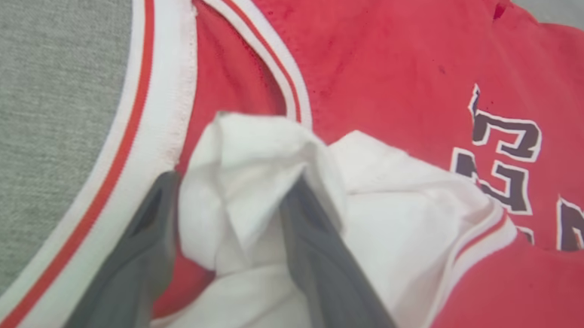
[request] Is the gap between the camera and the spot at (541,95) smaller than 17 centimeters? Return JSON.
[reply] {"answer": false}
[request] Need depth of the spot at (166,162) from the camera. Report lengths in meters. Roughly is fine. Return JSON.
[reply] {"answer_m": 0.12}
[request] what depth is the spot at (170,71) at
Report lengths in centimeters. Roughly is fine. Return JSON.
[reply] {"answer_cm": 13}
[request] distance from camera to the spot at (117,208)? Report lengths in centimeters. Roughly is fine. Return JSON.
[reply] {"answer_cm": 11}
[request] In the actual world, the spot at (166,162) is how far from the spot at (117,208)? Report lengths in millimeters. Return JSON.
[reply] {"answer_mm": 21}
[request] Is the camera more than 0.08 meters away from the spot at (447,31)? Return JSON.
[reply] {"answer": true}
